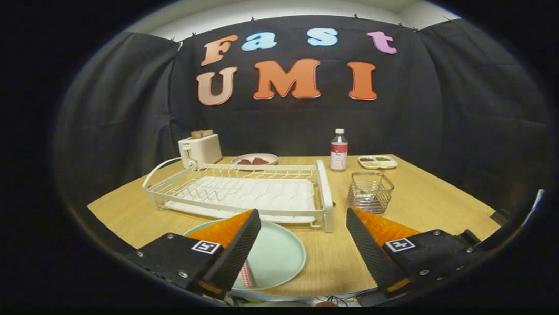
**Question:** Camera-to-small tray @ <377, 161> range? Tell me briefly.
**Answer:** Approximately 24.5 inches.

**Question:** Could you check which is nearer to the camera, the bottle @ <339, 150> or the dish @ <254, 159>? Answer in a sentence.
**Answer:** The bottle is the nearer one.

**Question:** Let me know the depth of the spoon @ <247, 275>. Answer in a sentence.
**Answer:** I'd say 6.8 inches.

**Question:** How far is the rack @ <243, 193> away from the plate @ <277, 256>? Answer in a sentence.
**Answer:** I get 9.9 inches.

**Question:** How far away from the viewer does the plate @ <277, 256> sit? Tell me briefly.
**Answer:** Approximately 8.9 inches.

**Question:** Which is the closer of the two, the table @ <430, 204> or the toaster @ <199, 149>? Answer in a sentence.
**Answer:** The table is the nearer one.

